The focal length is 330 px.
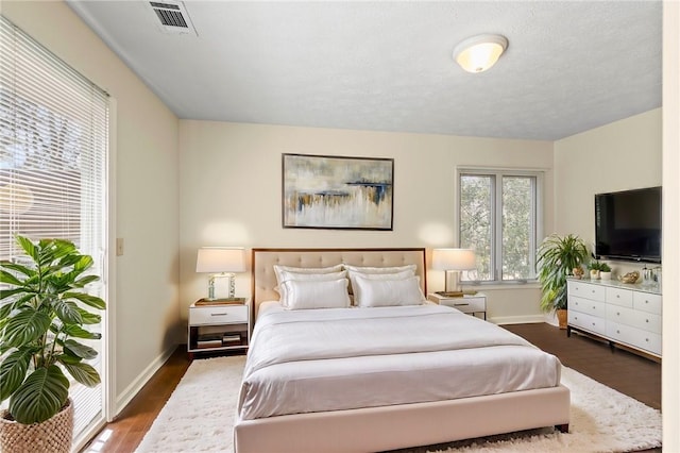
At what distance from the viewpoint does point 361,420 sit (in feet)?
6.10

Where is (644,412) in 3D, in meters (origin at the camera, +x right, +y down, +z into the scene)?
(2.15, 1.31, 2.35)

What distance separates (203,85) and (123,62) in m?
0.59

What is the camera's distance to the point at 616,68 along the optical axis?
102 inches

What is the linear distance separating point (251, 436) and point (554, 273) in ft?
13.5

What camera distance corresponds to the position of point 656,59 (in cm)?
242

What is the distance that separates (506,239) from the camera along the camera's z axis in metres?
4.62

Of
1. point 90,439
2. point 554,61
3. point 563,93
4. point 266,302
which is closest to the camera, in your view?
point 90,439

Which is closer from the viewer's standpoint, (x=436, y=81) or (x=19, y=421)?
(x=19, y=421)

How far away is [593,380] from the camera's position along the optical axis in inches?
114

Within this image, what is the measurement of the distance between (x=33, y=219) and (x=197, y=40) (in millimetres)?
1450

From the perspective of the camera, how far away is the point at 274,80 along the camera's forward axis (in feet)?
9.18

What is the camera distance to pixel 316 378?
1874mm

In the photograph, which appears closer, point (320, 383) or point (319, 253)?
point (320, 383)

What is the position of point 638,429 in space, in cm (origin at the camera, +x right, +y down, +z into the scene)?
(194, 131, 216)

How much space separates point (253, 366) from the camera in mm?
1996

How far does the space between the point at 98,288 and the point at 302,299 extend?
163 centimetres

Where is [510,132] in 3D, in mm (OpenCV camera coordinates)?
(2178, -1201, 4250)

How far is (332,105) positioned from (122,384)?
3.00 m

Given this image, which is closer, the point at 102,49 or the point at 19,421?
the point at 19,421

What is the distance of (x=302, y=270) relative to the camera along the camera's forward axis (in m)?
3.70

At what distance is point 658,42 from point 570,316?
3.04 meters

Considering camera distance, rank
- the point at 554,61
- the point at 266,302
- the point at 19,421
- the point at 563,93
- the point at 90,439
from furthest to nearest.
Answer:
the point at 266,302 > the point at 563,93 > the point at 554,61 > the point at 90,439 > the point at 19,421
